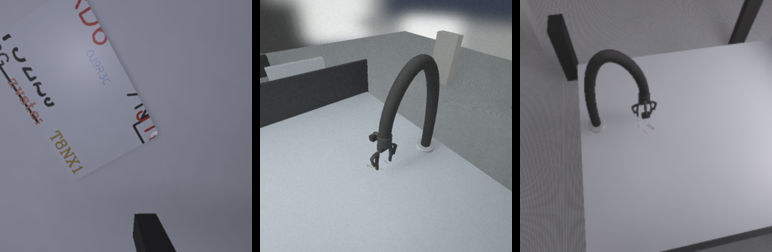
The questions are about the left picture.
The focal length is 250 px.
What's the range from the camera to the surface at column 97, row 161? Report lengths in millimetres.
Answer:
139 mm
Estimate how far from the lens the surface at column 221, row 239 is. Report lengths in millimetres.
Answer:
168 mm
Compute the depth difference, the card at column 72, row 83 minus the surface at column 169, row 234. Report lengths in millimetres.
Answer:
-37 mm
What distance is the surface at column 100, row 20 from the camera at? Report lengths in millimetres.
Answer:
119 mm
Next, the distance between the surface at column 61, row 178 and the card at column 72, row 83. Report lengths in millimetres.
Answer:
55 mm
